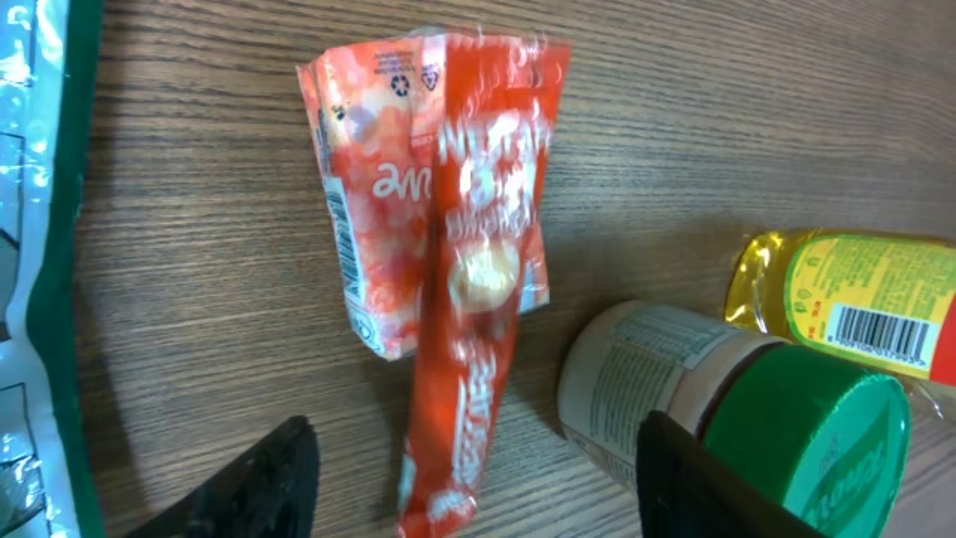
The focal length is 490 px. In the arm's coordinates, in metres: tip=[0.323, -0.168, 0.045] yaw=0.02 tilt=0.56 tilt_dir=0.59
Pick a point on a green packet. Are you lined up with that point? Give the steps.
Green packet: at (51, 29)
Spot straight below the gripper: (414, 381)
Gap right in the picture ≈ -0.066 m
Gap up in the picture ≈ 0.076 m
Picture right, in the arm's axes = (cos(yaw), sin(yaw)) = (cos(0.02), sin(0.02)) = (1.000, 0.020)
Picture up, in the arm's axes = (-sin(yaw), cos(yaw)) = (-0.020, 1.000)
Move = gap right * picture right + gap up * picture up = -0.066 * (1.000, 0.020) + 0.076 * (-0.020, 1.000) = (-0.068, 0.075) m
Target = tip + move = (0.323, -0.168) + (-0.068, 0.075) = (0.255, -0.093) m
Length of the move = sqrt((-0.068)^2 + 0.075^2) = 0.101 m
Lined up (within 0.02 m)? 0.101 >= 0.02, so no
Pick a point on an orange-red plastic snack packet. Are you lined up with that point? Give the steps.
Orange-red plastic snack packet: at (505, 69)
Spot straight below the gripper: (414, 381)
Gap right in the picture ≈ 0.013 m
Gap up in the picture ≈ 0.073 m
Picture right, in the arm's axes = (cos(yaw), sin(yaw)) = (cos(0.02), sin(0.02)) = (1.000, 0.020)
Picture up, in the arm's axes = (-sin(yaw), cos(yaw)) = (-0.020, 1.000)
Move = gap right * picture right + gap up * picture up = 0.013 * (1.000, 0.020) + 0.073 * (-0.020, 1.000) = (0.012, 0.073) m
Target = tip + move = (0.323, -0.168) + (0.012, 0.073) = (0.335, -0.095) m
Length of the move = sqrt(0.012^2 + 0.073^2) = 0.074 m
Lined up (within 0.02 m)? 0.074 >= 0.02, so no
